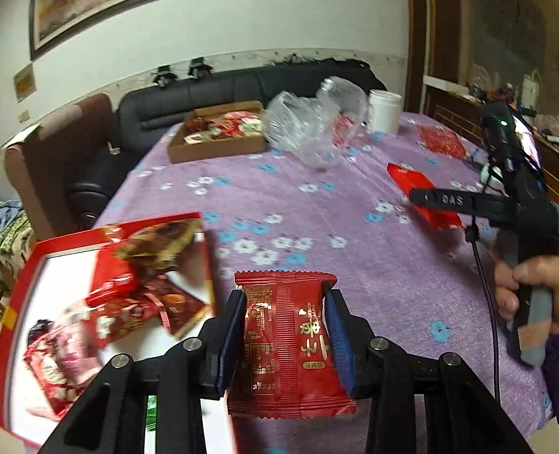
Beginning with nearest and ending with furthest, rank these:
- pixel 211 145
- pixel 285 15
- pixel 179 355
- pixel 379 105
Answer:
pixel 179 355 < pixel 211 145 < pixel 379 105 < pixel 285 15

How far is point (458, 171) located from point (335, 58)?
5.132 ft

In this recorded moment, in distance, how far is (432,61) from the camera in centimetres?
110.9

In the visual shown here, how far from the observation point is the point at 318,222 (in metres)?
0.308

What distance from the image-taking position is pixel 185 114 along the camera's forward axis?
1.351 meters

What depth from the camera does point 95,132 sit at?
1.226 meters

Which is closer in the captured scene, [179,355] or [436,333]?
[179,355]

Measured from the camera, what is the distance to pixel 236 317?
0.094 meters

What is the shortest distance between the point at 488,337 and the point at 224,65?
73.52 inches

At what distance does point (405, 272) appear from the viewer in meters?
0.239

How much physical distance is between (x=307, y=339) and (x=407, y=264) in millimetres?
197

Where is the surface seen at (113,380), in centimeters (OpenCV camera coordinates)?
(-5.1, 4.6, 5.3)

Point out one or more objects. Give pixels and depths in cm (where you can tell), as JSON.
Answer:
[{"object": "dark red snack packet", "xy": [286, 342], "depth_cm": 9.6}, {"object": "black sofa", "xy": [175, 98], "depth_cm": 130.4}, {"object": "red box", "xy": [20, 285]}]

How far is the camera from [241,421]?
0.136m

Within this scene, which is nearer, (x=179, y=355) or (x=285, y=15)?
(x=179, y=355)

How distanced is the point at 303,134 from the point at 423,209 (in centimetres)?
22.7

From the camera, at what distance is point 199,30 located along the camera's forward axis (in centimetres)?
124.2

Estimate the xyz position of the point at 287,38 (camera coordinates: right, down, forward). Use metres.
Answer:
(0.045, -1.312, 1.387)
